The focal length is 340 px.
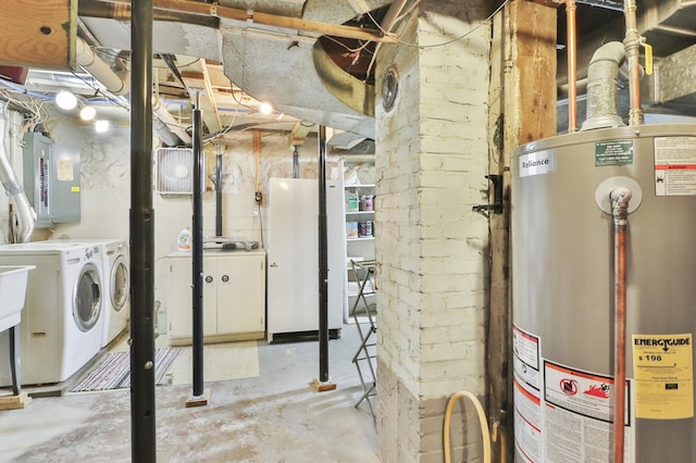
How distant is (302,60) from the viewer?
5.25 ft

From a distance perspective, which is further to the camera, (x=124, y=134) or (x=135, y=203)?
(x=124, y=134)

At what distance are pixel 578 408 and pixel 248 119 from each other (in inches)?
147

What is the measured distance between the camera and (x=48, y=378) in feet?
8.41

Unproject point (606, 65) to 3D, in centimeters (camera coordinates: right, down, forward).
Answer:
(79, -51, 103)

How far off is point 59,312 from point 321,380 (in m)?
2.09

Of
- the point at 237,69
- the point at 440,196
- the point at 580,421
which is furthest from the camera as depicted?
the point at 237,69

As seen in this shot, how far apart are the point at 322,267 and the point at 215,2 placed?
1919 mm

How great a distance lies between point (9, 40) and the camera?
86cm

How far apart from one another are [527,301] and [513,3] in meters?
1.16

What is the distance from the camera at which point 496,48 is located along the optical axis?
1.41 m

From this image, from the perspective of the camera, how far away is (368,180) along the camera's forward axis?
482 centimetres

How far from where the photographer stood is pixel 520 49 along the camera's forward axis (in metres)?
1.34

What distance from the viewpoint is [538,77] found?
4.45ft

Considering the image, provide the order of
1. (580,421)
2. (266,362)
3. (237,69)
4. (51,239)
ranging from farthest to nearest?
(51,239)
(266,362)
(237,69)
(580,421)

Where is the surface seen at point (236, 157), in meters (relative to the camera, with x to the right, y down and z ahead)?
(-1.40, -0.94, 4.23)

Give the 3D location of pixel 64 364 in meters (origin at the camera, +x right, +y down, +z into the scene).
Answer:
(-2.18, 1.03, 2.59)

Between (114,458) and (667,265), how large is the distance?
8.62 feet

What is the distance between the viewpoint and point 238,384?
2.72 meters

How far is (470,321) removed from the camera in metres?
1.44

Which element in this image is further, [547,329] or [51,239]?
[51,239]

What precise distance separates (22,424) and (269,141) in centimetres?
341

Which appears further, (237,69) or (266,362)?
(266,362)
